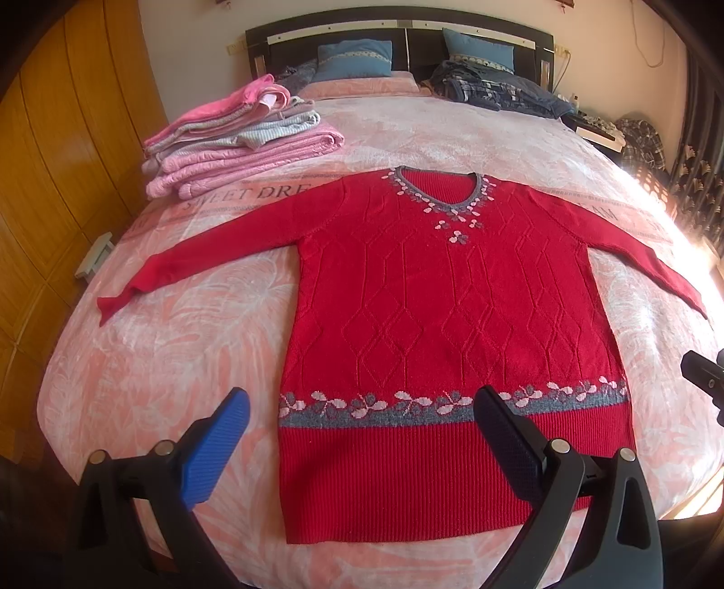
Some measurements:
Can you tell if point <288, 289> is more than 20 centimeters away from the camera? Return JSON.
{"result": true}
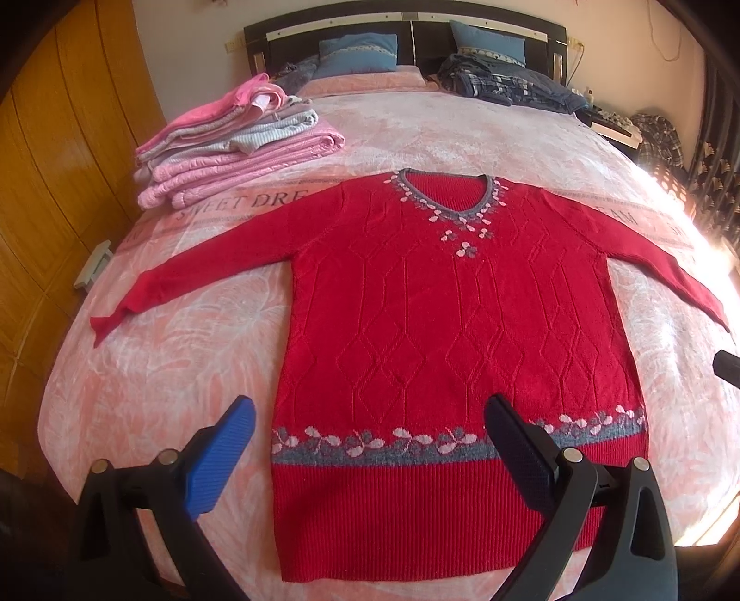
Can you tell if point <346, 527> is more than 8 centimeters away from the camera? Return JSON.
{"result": true}
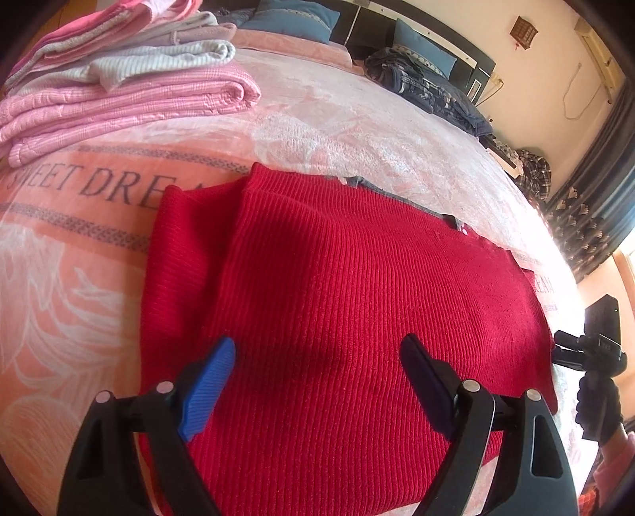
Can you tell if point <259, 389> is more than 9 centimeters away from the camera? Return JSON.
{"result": true}
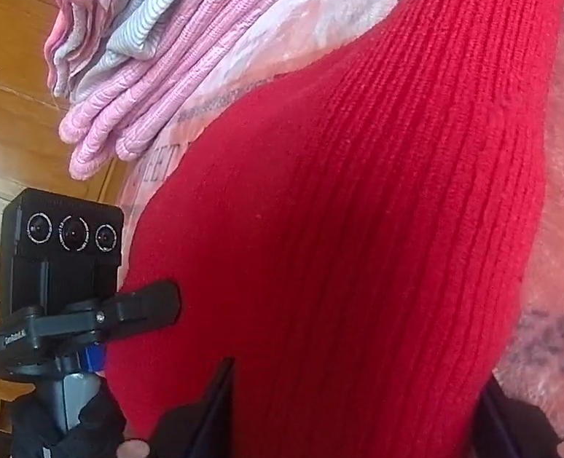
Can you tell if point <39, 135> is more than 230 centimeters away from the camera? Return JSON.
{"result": false}
